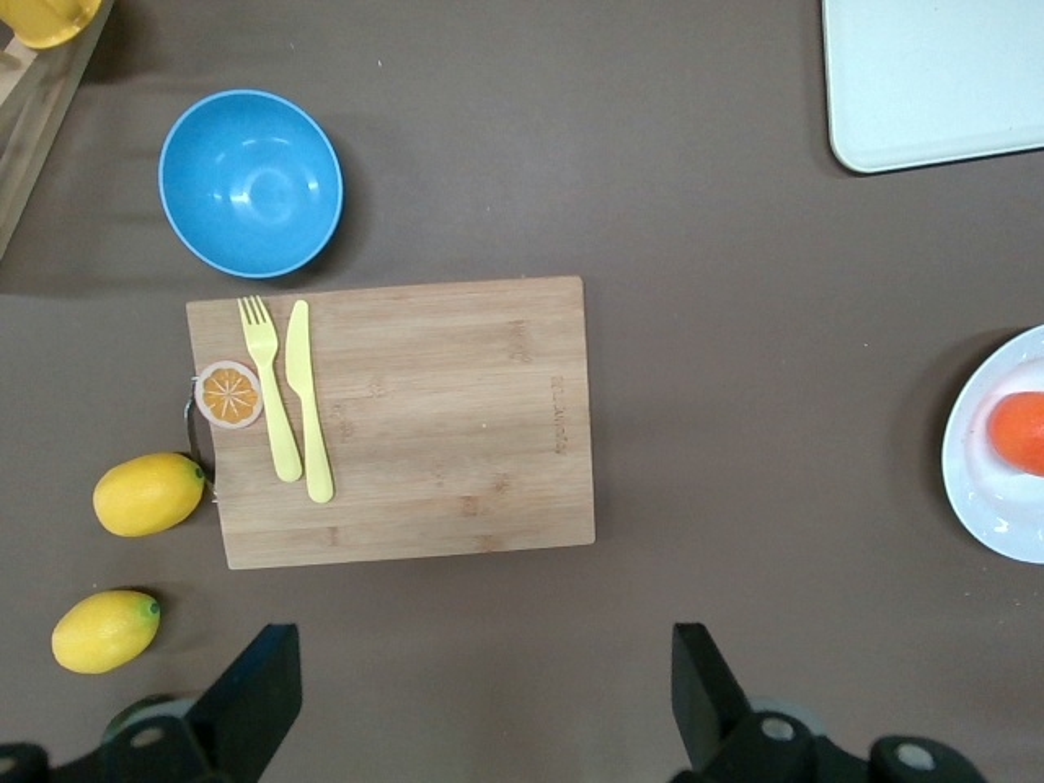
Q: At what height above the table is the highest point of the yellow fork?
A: 20 mm.
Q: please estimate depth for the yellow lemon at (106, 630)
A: 524 mm.
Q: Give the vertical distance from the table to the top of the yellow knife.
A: 18 mm.
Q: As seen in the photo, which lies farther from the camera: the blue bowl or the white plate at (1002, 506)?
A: The white plate.
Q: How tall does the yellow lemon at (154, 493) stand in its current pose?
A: 55 mm.
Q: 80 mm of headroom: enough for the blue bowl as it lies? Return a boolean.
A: True
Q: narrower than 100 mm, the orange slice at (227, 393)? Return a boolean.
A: True
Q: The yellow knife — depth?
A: 527 mm.
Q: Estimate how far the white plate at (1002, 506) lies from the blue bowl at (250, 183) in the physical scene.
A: 723 mm.
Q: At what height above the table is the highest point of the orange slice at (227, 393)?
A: 17 mm.
